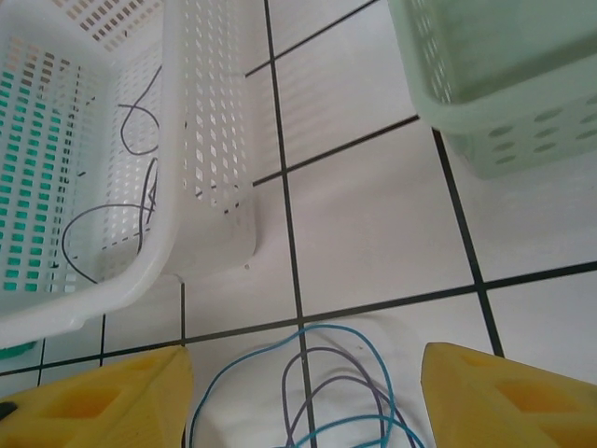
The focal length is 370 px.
[request] Suppose a robot must pull the white basket seen at (79, 58), not push it, so it ends up further off-centre in the image. Which side of the white basket seen at (79, 58) should the gripper hold, right or left?
A) left
B) right
[reply] A
[request] A person stands in front of the camera, facing it. Which of their hands, right or left, is nearer to the white basket seen at (79, 58)?
A) left
B) right
[reply] B
[request] Were the photo reflected across its horizontal midline, where would the pale green basket seen at (502, 72) end up, right or left?
A) left
B) right
[reply] B
